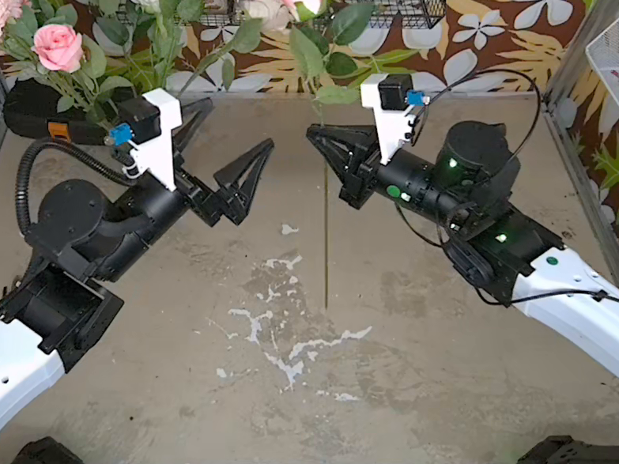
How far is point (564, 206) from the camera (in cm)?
106.2
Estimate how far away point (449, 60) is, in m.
1.204
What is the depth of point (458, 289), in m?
0.958
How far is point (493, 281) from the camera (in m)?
0.564
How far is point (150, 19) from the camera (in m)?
0.854
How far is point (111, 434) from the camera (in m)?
0.819
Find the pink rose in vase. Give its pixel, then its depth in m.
(61, 48), 0.647 m
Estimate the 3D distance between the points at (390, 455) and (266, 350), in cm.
22.4
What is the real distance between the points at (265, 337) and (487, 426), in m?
0.340
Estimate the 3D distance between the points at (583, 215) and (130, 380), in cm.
83.8
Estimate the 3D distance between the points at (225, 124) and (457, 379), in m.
0.632
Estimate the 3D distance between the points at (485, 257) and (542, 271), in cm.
5.1
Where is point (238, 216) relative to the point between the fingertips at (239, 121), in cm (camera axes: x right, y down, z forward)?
0.0, 9.4, -4.2
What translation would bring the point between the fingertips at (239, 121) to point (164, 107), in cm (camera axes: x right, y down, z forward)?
-6.5, -0.7, -9.4
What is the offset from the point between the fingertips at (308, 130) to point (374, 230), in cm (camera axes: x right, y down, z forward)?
7.1, 11.6, -3.3
